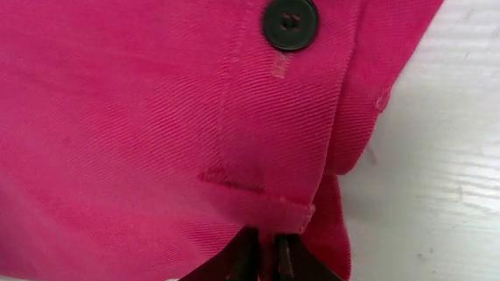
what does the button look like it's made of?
it looks like it's made of plastic.
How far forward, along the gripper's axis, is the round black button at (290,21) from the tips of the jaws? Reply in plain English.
3.8 cm along the approach axis.
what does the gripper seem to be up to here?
it seems to be grabbing or handling a piece of pink cloth, maybe to fold or move it.
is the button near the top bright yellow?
no, the button is black or very dark.
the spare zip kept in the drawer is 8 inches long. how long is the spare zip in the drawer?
8 inches
